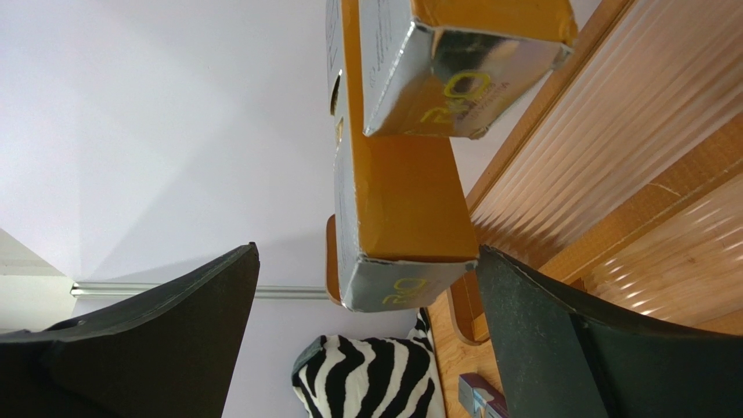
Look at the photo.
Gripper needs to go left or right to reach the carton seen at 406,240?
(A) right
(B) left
(A)

